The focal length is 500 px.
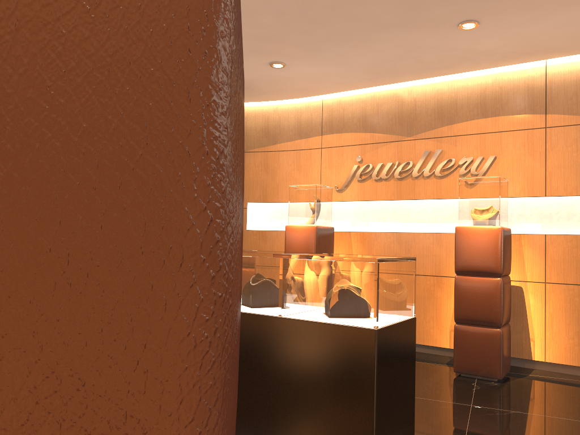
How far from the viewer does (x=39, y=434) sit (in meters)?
0.24

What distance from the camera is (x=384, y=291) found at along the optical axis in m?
2.75

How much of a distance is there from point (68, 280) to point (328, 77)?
20.3 ft

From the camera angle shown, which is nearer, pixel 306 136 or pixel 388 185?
pixel 388 185

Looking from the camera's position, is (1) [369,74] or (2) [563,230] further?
(1) [369,74]

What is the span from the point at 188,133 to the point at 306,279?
2.67 metres

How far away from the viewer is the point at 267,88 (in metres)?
6.65

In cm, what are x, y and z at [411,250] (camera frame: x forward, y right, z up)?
(616, 149, -41)

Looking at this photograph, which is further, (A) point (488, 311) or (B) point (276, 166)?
(B) point (276, 166)

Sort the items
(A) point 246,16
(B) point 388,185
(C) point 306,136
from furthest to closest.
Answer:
(C) point 306,136, (B) point 388,185, (A) point 246,16

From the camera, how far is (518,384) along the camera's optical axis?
15.7 ft

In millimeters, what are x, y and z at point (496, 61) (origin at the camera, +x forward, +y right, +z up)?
(5452, 2241, 1694)

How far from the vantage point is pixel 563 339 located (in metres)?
5.22

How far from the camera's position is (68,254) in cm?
24

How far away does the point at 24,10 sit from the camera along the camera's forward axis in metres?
0.25

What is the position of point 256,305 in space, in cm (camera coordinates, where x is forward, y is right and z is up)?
(309, -20, -54)

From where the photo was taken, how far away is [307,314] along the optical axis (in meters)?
2.89

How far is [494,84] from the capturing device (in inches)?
226

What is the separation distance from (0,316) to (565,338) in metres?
5.93

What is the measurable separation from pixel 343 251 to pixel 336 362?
3.96 meters

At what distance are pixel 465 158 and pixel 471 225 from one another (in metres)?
1.12

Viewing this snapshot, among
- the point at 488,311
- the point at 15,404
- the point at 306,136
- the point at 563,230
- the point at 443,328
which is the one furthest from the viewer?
the point at 306,136

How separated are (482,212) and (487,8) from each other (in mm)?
1889
